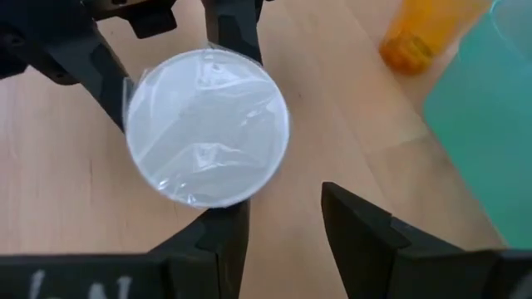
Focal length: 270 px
Operator: How distant is the orange bottle @ (x=429, y=22) from the gripper fingertips?
Robot: 139 mm.
